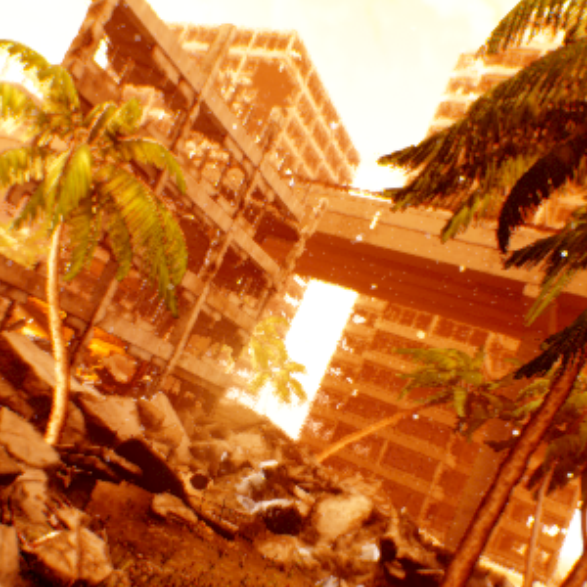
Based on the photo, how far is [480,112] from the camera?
355 inches

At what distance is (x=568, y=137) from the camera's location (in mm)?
11602

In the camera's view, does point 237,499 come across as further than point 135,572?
Yes

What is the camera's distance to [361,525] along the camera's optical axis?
17.5 metres

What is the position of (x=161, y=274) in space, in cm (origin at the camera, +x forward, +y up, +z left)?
(1352, 35, 284)

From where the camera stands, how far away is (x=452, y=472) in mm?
54688

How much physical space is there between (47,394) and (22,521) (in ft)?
25.1

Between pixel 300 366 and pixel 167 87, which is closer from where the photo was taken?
pixel 167 87

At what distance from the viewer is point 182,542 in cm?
1268

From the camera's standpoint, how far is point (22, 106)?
1311cm

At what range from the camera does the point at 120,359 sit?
63.6 m

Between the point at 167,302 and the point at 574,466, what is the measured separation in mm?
24440

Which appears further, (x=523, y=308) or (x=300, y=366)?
(x=300, y=366)

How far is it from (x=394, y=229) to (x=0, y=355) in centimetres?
2757

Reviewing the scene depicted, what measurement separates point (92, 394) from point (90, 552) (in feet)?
53.7

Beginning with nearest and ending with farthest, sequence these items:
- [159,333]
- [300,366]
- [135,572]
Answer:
[135,572] → [159,333] → [300,366]

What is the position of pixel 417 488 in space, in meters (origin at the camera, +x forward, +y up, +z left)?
(50.30, -16.16, -10.22)

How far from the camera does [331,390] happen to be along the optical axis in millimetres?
61927

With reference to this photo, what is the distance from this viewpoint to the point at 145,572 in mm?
10539

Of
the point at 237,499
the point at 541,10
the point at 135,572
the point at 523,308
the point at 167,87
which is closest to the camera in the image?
the point at 541,10

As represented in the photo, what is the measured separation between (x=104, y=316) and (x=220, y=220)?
22.5 feet

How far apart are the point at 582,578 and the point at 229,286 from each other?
2705 centimetres

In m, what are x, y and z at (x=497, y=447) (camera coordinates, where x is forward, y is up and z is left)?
(30.19, -7.61, -10.02)
